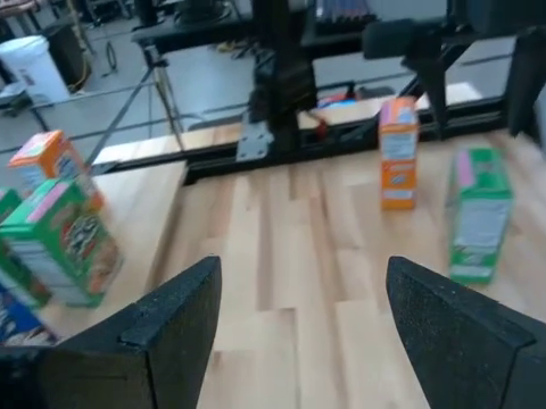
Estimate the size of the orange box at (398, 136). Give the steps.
Physical size ≈ 14.2 cm
Endpoints: (398, 97), (398, 209)
Size in pixels = 209 − 97 = 112 px
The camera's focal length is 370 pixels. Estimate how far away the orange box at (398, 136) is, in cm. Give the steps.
Depth = focal length × physical size ÷ size in pixels = 370 × 14.2 ÷ 112 = 46.9 cm
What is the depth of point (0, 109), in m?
3.673
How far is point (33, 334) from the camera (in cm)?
32.0
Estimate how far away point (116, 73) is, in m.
3.941
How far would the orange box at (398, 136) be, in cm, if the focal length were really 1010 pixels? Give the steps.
Depth = focal length × physical size ÷ size in pixels = 1010 × 14.2 ÷ 112 = 128.1 cm
